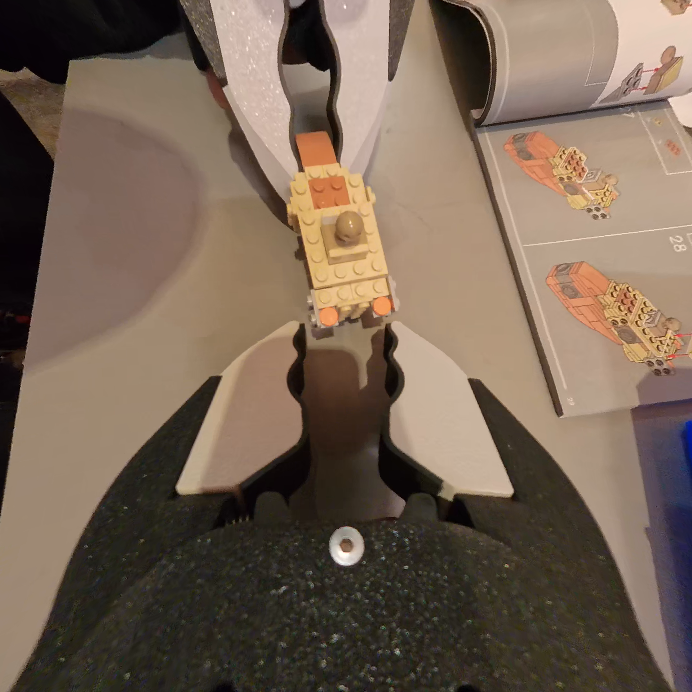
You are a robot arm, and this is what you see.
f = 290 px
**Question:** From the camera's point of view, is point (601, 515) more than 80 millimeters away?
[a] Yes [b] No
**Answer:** a

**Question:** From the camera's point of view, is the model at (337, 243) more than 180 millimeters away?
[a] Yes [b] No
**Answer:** b

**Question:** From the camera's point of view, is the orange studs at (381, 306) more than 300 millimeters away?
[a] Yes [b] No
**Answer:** b

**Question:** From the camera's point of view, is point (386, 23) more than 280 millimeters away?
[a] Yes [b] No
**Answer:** b

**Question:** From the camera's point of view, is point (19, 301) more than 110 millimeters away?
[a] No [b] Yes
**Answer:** b

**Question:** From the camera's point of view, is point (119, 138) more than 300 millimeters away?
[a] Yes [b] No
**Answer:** b

